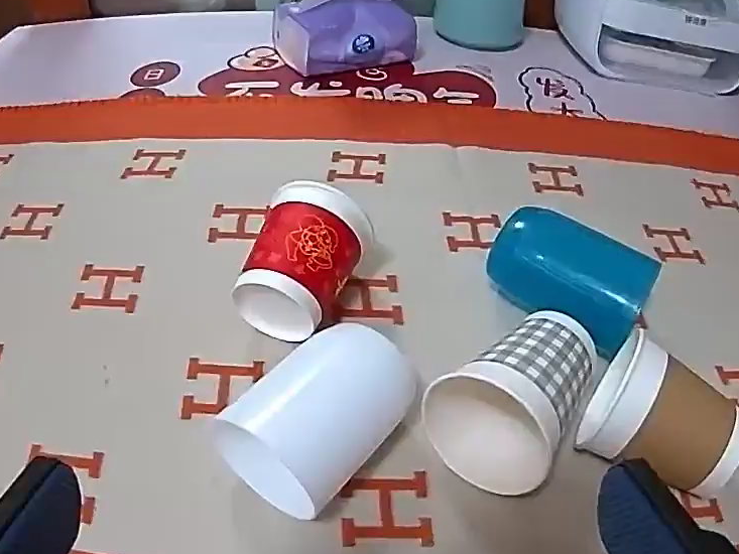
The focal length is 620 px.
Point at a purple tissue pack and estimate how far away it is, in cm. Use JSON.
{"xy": [337, 35], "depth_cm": 60.5}
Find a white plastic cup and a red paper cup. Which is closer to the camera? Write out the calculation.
White plastic cup: pixel (321, 413), depth ≈ 27.8 cm
Red paper cup: pixel (315, 236), depth ≈ 35.4 cm
Compare the depths: 27.8 < 35.4
Answer: white plastic cup
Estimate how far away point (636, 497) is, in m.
0.093
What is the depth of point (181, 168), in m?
0.500
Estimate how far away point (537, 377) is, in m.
0.277
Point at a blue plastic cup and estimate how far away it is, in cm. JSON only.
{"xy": [544, 263], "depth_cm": 36.0}
